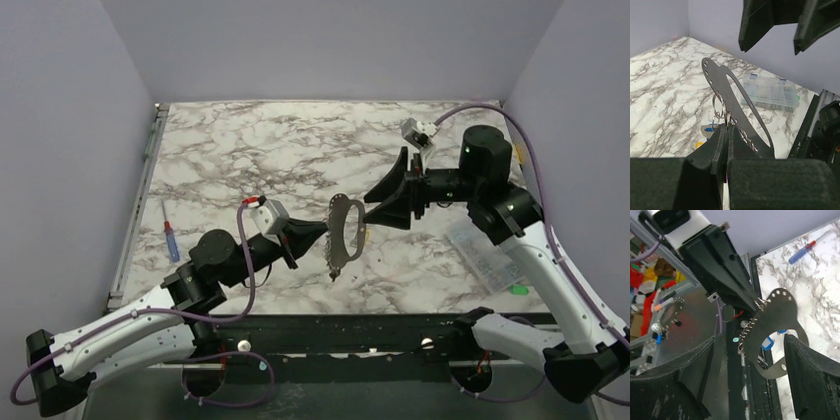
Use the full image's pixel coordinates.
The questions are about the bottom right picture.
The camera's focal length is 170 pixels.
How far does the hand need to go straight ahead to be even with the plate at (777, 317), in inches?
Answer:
About 1.9 inches, forward only.
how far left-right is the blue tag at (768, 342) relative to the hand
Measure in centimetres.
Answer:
1.9 centimetres right to line up with the blue tag at (768, 342).
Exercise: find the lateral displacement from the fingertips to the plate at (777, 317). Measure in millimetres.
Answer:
About 27 millimetres right, I think.
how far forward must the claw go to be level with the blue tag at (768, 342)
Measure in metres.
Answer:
Around 0.042 metres forward.
